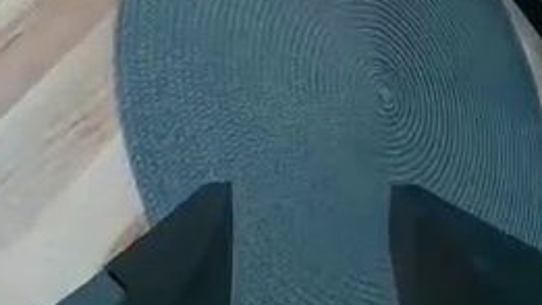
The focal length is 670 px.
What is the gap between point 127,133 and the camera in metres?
0.33

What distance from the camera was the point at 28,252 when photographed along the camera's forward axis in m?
0.29

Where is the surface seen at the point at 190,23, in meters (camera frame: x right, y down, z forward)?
(-0.045, -0.072, 0.368)

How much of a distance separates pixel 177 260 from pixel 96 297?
0.038 ft

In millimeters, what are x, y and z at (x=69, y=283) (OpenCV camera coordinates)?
(-90, 58, 302)

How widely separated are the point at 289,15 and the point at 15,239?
213mm

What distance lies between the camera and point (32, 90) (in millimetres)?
307

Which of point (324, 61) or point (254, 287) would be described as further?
point (324, 61)

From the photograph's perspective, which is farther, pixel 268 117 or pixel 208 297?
pixel 268 117

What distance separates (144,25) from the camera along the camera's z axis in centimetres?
35.0

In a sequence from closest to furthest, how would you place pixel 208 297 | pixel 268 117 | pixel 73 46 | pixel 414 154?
pixel 208 297 < pixel 73 46 < pixel 268 117 < pixel 414 154

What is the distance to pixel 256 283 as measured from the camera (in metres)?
0.36

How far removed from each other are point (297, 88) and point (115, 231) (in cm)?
14.7

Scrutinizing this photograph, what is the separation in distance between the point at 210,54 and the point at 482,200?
9.41 inches

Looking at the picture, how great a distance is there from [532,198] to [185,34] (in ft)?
1.04

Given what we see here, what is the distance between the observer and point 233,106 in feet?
1.23

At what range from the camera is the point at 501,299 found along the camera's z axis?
0.07 meters

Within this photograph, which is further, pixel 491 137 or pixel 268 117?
pixel 491 137

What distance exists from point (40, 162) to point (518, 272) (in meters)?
0.26

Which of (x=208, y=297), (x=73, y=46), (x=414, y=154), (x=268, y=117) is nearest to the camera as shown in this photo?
(x=208, y=297)

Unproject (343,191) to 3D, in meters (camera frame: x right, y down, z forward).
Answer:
(0.043, 0.023, 0.413)

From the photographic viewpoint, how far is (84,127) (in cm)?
32.0

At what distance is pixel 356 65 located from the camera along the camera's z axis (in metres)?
0.44
